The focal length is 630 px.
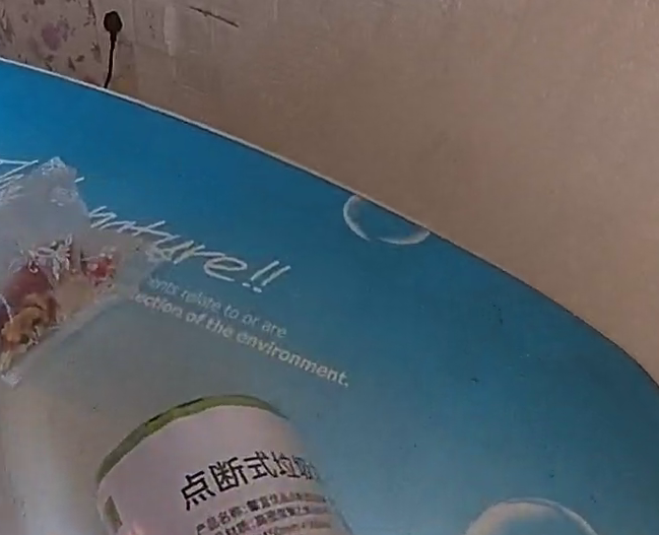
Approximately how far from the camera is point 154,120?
282 mm

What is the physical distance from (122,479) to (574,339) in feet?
0.542

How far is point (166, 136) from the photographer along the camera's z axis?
272 mm

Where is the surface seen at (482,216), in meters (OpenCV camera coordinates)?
(0.181, -0.065, 0.728)

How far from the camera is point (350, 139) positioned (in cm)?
79.5

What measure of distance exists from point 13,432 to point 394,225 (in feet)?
0.514

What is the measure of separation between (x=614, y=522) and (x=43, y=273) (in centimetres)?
19.4

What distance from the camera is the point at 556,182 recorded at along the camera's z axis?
63.9 centimetres

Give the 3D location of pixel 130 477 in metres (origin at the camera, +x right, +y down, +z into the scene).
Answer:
(-0.039, 0.040, 0.112)

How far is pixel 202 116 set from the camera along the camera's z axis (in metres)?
0.953

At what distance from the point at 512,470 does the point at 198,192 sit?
15.7 cm

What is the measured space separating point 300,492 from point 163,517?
2.7 centimetres

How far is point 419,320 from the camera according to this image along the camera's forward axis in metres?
0.210

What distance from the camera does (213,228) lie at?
0.230 meters

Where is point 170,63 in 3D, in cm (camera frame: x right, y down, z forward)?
(-24.3, -33.3, 92.8)

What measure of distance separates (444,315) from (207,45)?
29.81 inches

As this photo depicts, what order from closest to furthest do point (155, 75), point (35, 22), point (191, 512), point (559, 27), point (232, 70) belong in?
point (191, 512)
point (559, 27)
point (232, 70)
point (155, 75)
point (35, 22)

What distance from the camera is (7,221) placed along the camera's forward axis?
19.2 centimetres

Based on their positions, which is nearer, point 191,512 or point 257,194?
point 191,512

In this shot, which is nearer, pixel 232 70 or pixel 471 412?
pixel 471 412

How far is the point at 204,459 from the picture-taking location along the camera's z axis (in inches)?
4.35

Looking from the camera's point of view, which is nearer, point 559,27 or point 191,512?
point 191,512

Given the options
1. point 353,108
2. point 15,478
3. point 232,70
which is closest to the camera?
point 15,478
